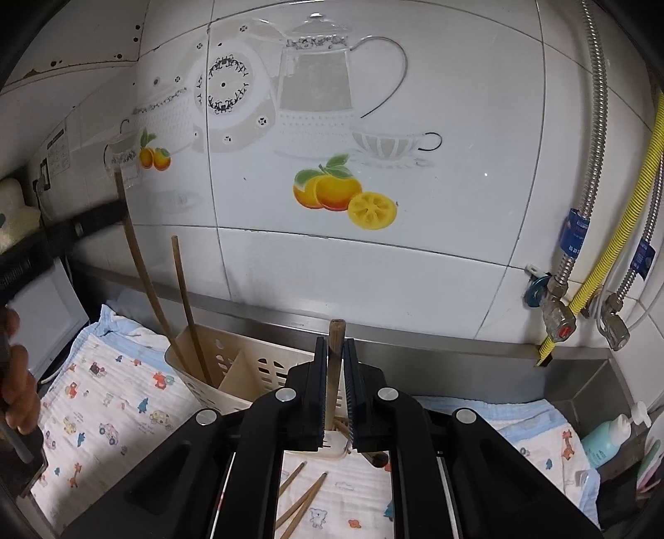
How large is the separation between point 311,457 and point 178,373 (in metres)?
0.184

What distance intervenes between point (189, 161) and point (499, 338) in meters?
0.438

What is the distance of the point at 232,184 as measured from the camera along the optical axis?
242 millimetres

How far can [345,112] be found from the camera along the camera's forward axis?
0.603ft

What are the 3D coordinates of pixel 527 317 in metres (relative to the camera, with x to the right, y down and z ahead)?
(0.248, 0.045, 0.252)

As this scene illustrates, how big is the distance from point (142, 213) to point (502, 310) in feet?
1.635

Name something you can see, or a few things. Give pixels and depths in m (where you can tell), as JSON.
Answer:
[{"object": "printed cloth", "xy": [108, 414]}, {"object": "darker wooden chopstick", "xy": [335, 360], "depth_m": 0.121}, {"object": "tiled wall", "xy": [373, 248], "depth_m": 0.251}, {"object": "soap bottle", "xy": [610, 435]}]

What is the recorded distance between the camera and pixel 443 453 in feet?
0.200

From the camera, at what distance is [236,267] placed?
30.3cm

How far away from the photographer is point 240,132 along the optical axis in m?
0.208

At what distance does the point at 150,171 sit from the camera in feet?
0.811

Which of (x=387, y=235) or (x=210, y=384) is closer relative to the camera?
(x=387, y=235)

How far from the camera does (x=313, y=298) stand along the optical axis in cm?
30.4

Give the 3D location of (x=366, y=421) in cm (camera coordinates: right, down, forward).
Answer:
(1.1, 4.4, 7.2)

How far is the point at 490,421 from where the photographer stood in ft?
0.944

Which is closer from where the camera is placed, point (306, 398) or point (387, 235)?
point (306, 398)

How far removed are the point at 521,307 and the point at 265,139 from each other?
33.9 centimetres

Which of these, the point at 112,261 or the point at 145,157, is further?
the point at 112,261
